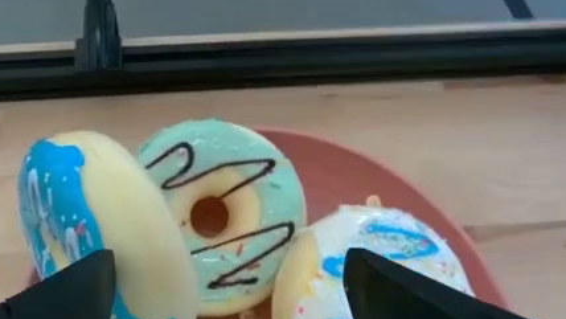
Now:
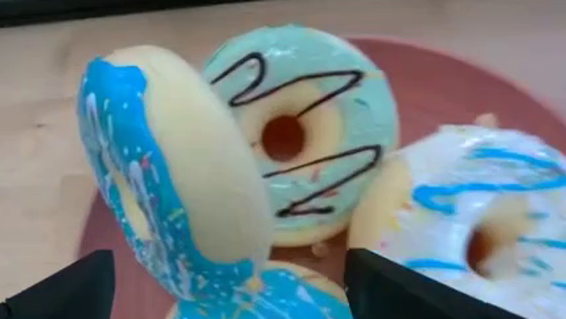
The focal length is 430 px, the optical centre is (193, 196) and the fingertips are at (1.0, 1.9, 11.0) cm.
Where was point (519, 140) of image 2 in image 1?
[397, 217]
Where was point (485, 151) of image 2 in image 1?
[375, 227]
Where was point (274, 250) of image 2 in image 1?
out of view
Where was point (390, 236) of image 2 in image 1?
[307, 302]
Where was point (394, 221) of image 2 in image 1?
[309, 289]
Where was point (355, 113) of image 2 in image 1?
[270, 194]
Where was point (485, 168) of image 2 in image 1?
[376, 241]
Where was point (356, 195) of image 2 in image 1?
[275, 266]
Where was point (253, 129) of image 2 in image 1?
[183, 209]
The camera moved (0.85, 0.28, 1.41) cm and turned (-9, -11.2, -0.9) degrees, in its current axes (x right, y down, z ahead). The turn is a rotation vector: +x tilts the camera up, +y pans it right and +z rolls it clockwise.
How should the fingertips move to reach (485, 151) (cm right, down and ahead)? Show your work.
Same point in image 1: (375, 227)
Lens distortion: small
With the camera's turn undone = (375, 227) rotated by (9, 11.2, 0.9) degrees = (485, 163)
Parallax in y = 163 − 151 = 12 px
Pixels from centre = 163 − 196 = -33 px
Depth = (focal length × move down − pixels from centre × move ahead) ÷ parallax = (430 × 0.28 − (-33) × 1.41) ÷ 12 = (120.4 − (-46.53)) ÷ 12 = 166.93 ÷ 12 = 13.9 cm
Right of the camera = (x − centre x) × depth ÷ focal length = (485 − 193) × 13.9 ÷ 430 = 9.4 cm
Down from the camera = (y − centre y) × depth ÷ focal length = (151 − 196) × 13.9 ÷ 430 = -1.5 cm
From the fingertips = (right, down, depth) − fingertips = (9.4, -1.5, 13.9) − (1.0, 1.9, 11.0) = (8.4, -3.4, 2.9) cm
Between the fingers? no
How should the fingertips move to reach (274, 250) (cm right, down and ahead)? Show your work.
Same point in image 1: out of view, so can't triangulate
Depth ≈ 17.1 cm
Right of the camera = (x − centre x) × depth ÷ focal length = (274 − 193) × 17.1 ÷ 430 = 3.2 cm
Down from the camera = (y − centre y) × depth ÷ focal length = (250 − 196) × 17.1 ÷ 430 = 2.1 cm
From the fingertips = (right, down, depth) − fingertips = (3.2, 2.1, 17.1) − (1.0, 1.9, 11.0) = (2.2, 0.2, 6.1) cm
Between the fingers? no
